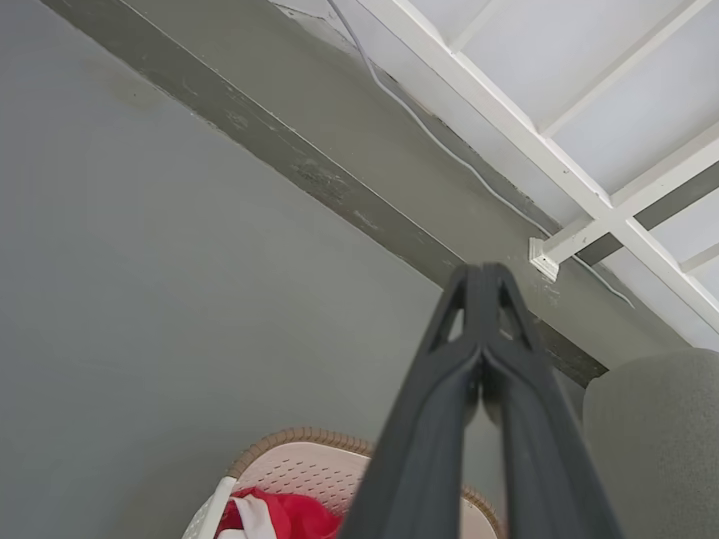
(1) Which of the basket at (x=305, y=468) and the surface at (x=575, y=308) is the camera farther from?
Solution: I think the surface at (x=575, y=308).
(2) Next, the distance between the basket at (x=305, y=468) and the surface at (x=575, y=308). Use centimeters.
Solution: approx 62.7 cm
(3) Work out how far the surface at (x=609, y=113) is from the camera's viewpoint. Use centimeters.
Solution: Close to 88.6 cm.
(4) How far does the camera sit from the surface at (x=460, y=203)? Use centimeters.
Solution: Close to 82.5 cm.
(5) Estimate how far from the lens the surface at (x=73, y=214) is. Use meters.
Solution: Depth: 0.541 m.
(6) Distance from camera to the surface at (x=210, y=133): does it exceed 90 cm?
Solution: No.
